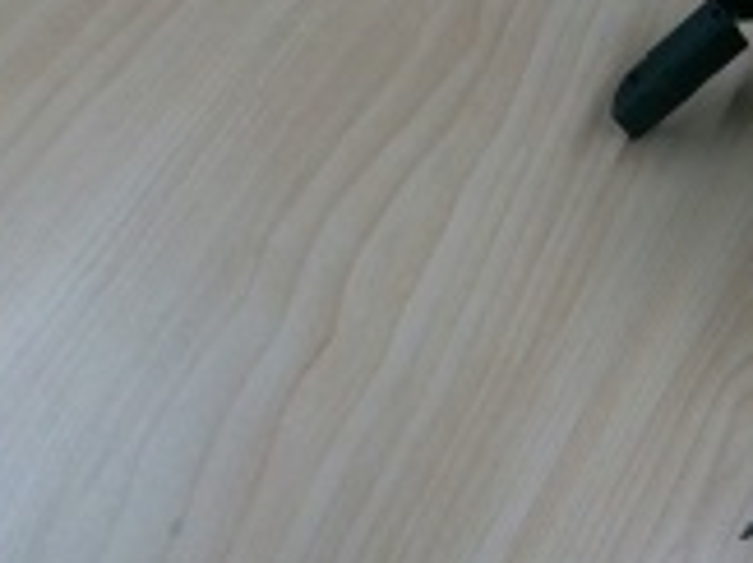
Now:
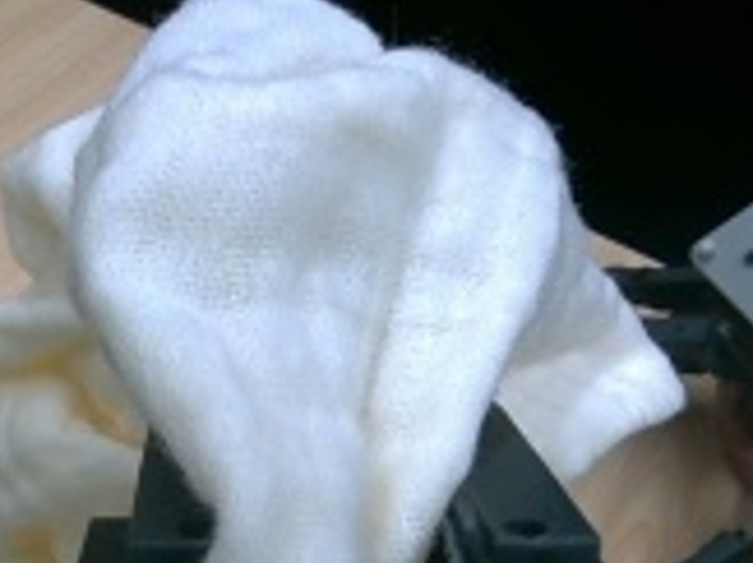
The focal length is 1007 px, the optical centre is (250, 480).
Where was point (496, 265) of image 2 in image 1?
out of view
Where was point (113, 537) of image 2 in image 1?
on the gripper
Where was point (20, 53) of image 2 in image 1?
out of view
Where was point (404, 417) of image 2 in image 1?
out of view
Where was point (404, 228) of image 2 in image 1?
out of view
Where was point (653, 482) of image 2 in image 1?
out of view
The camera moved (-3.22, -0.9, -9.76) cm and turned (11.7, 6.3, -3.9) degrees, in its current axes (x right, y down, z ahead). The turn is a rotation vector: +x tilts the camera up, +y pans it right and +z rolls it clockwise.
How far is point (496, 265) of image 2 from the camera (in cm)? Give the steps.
Match in image 1: out of view, so can't triangulate
Depth by eye ≈ 10.3 cm
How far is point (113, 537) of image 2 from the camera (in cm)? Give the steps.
Match in image 1: it moves with the camera, so can't triangulate
Depth by eye ≈ 9.5 cm
